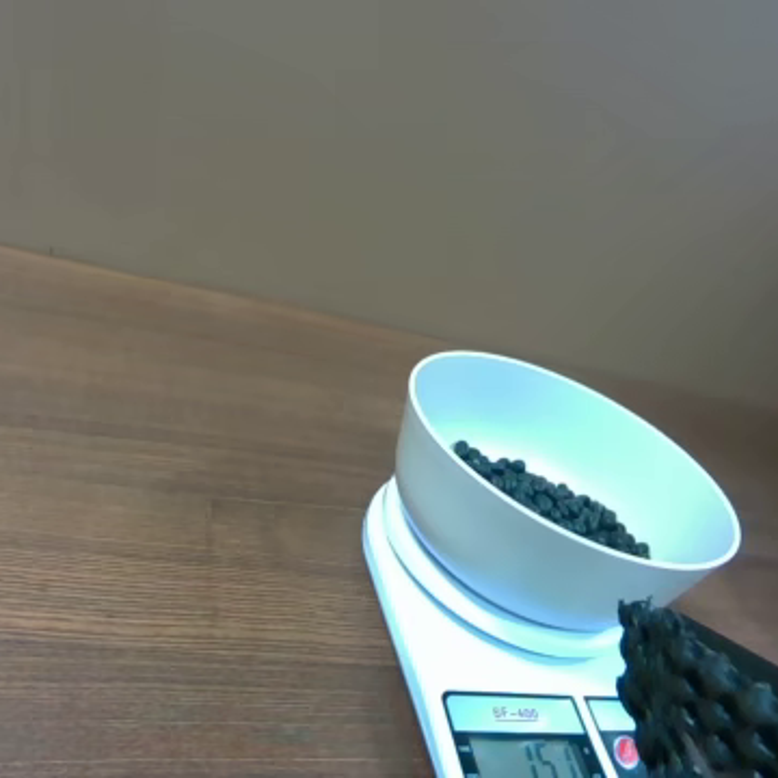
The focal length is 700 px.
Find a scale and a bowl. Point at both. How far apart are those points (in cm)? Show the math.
Scale: pixel (508, 677), depth ≈ 30.6 cm
Bowl: pixel (489, 400), depth ≈ 40.9 cm
Gap across the image ≈ 12.1 cm
Depth gap = 40.9 − 30.6 = 10.3 cm
Distance = √(gap across the image² + depth gap²) = √(12.1² + 10.3²) = 15.9 cm
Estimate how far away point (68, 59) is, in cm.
50.7
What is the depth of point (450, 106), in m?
0.568
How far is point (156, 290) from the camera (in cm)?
58.7
